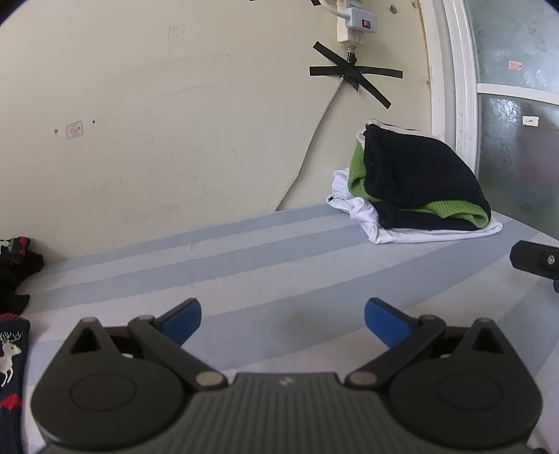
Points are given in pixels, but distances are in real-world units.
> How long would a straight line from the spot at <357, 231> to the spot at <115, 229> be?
Between the spot at <357, 231> and the spot at <115, 229>, the distance is 40 cm.
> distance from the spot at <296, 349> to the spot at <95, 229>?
The Euclidean distance from the spot at <296, 349> to the spot at <95, 229> measures 41 cm.
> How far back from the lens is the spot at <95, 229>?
The scene depth at the spot at <95, 229> is 38 cm.
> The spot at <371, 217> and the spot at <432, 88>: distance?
As the crow flies, the spot at <371, 217> to the spot at <432, 88> is 47 cm.
